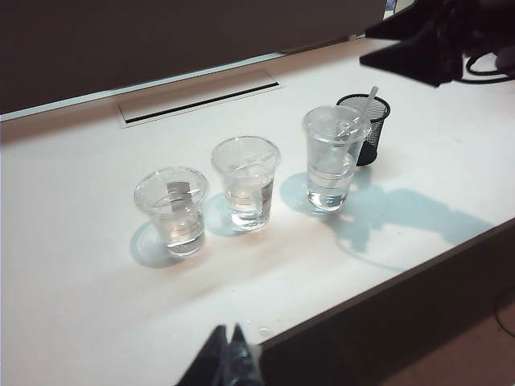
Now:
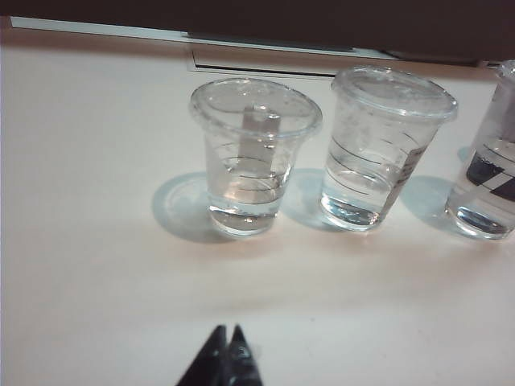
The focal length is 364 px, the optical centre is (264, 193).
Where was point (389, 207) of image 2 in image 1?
[267, 211]
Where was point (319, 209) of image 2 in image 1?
[231, 222]
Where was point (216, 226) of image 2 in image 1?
[172, 254]
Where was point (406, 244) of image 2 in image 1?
[283, 229]
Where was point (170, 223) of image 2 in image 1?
[145, 260]
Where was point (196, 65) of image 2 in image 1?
[126, 121]
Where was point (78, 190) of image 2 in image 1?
[84, 257]
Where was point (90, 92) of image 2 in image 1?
[59, 176]
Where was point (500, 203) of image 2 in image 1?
[329, 191]
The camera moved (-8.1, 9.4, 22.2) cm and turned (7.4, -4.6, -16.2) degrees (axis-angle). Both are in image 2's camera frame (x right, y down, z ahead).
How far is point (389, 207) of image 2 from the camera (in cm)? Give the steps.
Same point in image 1: (267, 211)
Lens distortion: small
With the camera's turn undone = (267, 211) rotated by (-7.4, 4.6, 16.2) degrees = (284, 263)
Disparity in x = 284 − 389 = -105 px
Pixels from centre = 284 − 264 = 20 px
Depth = (focal length × move right − pixels from centre × move ahead) / disparity = (364 × (-8.1) − 20 × 22.2) / (-105) = (-2948.4 − 444) / (-105) = -3392.4 / (-105) = 32.3 cm
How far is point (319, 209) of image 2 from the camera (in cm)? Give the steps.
Same point in image 1: (231, 222)
Lens distortion: small
With the camera's turn undone = (231, 222) rotated by (-7.4, 4.6, 16.2) degrees = (246, 263)
Disparity in x = 246 − 319 = -73 px
Pixels from centre = 246 − 264 = -18 px
Depth = (focal length × move right − pixels from centre × move ahead) / disparity = (364 × (-8.1) − (-18) × 22.2) / (-73) = (-2948.4 − (-399.6)) / (-73) = -2548.8 / (-73) = 34.9 cm
